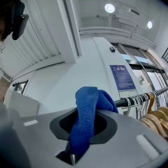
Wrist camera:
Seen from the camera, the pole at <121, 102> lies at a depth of 11.1 centimeters.
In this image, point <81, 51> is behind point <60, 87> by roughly 27.4 centimeters.
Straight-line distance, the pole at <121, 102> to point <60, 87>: 74.7 centimeters.
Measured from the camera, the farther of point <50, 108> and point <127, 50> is point <127, 50>.
